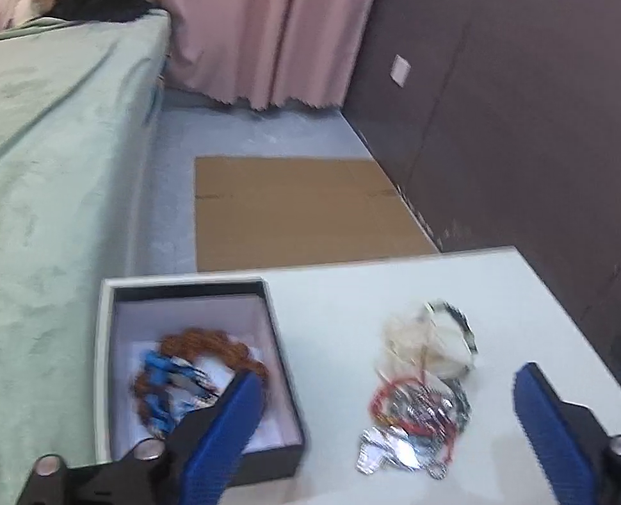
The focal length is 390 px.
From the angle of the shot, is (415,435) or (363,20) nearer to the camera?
(415,435)

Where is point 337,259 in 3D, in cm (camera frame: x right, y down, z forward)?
(7.1, 1.8, 105.6)

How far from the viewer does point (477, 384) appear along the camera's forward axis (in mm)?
289

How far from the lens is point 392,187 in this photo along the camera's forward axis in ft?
4.525

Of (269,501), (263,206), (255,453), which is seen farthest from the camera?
(263,206)

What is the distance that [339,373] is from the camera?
0.284 metres

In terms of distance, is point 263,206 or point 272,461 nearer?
point 272,461

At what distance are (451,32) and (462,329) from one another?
1.031 meters

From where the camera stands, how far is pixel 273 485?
0.212 meters

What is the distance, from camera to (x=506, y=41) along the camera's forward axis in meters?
0.806

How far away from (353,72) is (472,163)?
3.025ft

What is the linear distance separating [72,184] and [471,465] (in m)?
0.493

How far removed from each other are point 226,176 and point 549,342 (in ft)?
3.674

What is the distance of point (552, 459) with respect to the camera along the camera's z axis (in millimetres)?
70

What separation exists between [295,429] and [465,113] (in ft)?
3.366

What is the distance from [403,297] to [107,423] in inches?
10.62

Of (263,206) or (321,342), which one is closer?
(321,342)

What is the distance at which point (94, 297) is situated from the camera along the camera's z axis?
31.5cm

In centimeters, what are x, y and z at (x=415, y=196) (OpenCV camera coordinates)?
(34.2, -18.6, 125.1)

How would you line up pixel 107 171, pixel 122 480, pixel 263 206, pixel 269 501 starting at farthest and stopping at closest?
1. pixel 263 206
2. pixel 107 171
3. pixel 269 501
4. pixel 122 480

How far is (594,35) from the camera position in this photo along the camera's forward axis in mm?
561

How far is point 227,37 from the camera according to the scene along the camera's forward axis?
1.365 m

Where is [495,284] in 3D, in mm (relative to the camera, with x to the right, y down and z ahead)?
(195, 34, 383)
